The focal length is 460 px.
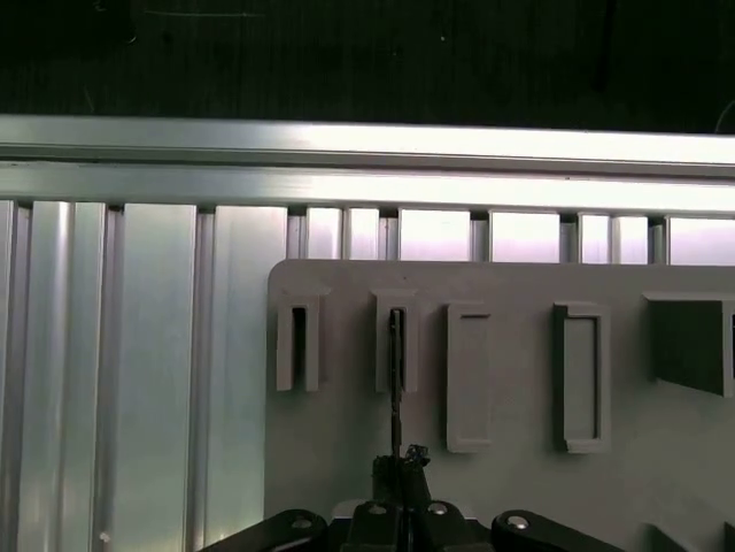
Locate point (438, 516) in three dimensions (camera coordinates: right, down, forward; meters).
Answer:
(0.017, 0.057, 0.109)

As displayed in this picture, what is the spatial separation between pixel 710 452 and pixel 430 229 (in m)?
0.152

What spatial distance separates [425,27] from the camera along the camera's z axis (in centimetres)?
102.1

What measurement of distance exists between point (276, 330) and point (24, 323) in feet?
0.359

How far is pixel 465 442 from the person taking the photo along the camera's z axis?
17.7 centimetres

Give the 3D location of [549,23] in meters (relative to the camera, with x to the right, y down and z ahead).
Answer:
(0.421, -0.593, 1.033)

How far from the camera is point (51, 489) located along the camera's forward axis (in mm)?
192

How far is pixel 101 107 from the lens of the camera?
0.995 metres

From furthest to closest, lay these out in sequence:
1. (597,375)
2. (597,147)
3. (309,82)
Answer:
(309,82) > (597,147) > (597,375)

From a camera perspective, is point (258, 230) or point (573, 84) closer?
point (258, 230)

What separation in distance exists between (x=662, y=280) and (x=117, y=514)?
0.253 m

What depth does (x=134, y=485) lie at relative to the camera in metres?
0.192

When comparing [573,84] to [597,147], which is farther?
[573,84]

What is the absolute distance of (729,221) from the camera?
20.0 centimetres

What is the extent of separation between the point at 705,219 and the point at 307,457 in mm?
203

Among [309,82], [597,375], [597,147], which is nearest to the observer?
[597,375]

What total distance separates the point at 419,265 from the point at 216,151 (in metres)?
0.100

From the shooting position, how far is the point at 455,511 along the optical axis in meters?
0.113

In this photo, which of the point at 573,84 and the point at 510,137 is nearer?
the point at 510,137

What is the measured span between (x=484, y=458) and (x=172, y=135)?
0.625 ft

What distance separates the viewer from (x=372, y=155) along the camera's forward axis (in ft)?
0.648

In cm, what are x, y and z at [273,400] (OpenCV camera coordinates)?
(-3.8, 4.9, 18.8)

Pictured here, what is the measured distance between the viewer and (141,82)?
99.4 centimetres
